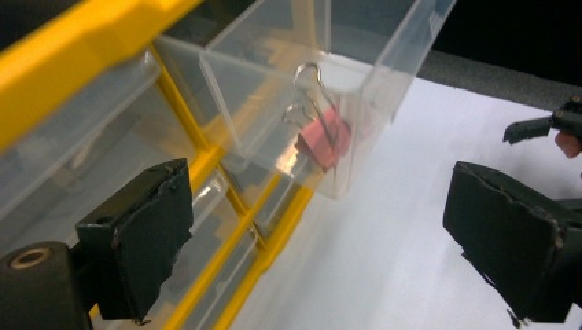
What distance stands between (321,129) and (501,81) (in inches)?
56.97

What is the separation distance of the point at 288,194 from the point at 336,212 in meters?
0.074

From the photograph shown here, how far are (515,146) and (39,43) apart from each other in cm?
50.6

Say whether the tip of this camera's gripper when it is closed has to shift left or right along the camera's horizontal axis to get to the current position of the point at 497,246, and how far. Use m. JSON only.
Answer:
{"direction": "right", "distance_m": 0.042}

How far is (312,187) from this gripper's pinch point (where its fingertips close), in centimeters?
5.2

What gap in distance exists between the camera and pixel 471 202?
0.265ft

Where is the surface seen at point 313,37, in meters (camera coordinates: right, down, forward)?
(0.016, -0.089, 0.208)

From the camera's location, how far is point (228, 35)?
0.432ft

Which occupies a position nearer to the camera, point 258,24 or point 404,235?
point 258,24

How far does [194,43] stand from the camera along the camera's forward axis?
14.8 centimetres

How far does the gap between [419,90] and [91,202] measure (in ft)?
1.603

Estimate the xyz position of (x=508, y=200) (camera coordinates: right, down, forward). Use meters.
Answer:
(0.051, 0.008, 0.069)

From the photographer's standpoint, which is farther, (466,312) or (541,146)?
(541,146)

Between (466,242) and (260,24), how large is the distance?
0.131 m

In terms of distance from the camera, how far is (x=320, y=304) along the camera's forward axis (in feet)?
1.084

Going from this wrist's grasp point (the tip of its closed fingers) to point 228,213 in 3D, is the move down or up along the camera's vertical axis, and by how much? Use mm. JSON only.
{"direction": "down", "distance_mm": 32}

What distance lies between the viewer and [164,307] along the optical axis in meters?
0.215

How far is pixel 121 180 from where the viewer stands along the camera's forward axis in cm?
14.7

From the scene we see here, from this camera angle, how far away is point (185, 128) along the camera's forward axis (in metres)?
0.170

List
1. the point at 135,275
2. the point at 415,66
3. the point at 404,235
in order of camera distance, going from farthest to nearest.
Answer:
the point at 404,235 > the point at 415,66 > the point at 135,275

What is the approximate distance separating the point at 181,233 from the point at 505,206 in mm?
86

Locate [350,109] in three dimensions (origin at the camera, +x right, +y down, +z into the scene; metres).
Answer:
(0.020, -0.019, 0.099)

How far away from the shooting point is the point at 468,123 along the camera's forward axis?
0.442 metres

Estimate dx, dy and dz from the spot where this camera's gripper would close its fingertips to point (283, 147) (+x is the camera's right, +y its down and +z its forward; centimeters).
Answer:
(-1.3, -1.6, 3.3)

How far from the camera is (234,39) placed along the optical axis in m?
0.136

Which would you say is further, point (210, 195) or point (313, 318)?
point (313, 318)

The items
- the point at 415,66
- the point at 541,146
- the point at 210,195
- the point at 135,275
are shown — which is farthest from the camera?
the point at 541,146
